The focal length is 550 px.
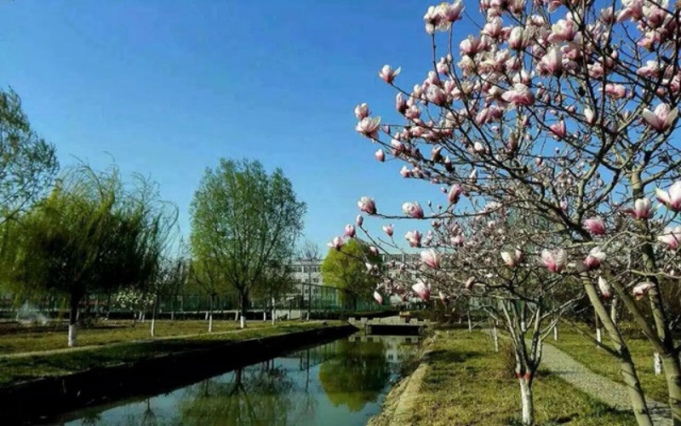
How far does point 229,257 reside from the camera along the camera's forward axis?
2898 cm

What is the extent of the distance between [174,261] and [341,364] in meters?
12.7

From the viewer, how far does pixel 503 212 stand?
6.19m

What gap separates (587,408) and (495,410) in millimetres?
1281

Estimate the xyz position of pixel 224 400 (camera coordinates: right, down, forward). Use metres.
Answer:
(-2.83, 4.57, 13.46)

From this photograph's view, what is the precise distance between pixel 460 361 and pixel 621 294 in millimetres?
11963

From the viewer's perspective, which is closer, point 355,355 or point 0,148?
point 0,148

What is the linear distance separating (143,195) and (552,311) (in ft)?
60.7

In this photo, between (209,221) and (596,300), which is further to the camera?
(209,221)

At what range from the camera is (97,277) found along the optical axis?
1744 cm

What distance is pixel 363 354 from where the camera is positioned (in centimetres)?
2398

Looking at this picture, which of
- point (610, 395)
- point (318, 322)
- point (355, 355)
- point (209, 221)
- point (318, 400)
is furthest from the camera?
point (318, 322)

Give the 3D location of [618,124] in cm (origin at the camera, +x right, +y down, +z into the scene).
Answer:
(139, -44, 277)

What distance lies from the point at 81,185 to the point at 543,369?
1501cm

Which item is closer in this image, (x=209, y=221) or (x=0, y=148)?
(x=0, y=148)

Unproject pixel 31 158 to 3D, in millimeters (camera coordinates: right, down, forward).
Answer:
(-9235, -1613, 16484)

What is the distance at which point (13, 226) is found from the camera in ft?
52.5

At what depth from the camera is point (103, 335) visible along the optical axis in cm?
2212

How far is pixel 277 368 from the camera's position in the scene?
19.6 meters

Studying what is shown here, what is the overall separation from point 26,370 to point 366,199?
1103 centimetres

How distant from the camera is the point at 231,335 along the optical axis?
22453 millimetres

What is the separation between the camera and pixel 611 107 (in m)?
3.03

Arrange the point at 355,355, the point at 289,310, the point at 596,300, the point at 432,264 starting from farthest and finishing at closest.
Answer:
the point at 289,310 > the point at 355,355 > the point at 596,300 > the point at 432,264
